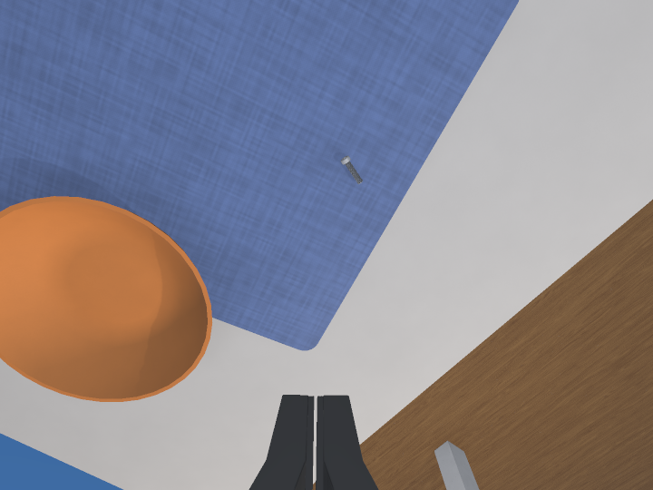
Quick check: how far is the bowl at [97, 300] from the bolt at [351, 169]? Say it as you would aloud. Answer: eight inches
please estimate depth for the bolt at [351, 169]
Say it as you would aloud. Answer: ten inches
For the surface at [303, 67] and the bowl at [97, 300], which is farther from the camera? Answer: the bowl at [97, 300]
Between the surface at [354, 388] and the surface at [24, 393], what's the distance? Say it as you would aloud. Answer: eleven inches
